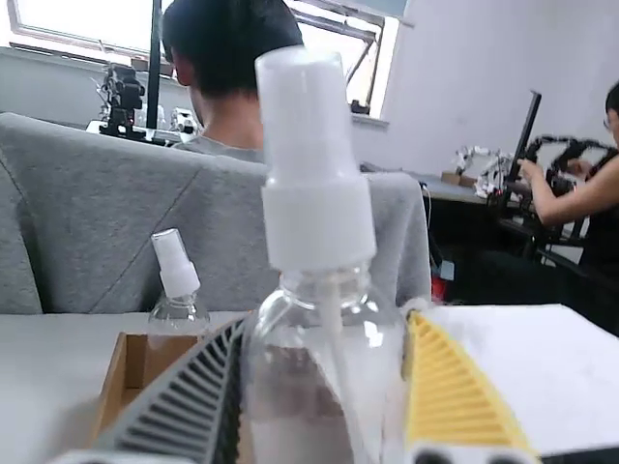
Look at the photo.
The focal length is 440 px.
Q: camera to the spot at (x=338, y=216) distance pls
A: 8.9 cm
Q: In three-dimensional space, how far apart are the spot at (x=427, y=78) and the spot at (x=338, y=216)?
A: 306.2 cm
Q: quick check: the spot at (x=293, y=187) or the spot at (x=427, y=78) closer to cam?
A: the spot at (x=293, y=187)
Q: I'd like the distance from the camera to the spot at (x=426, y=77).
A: 287.3 cm
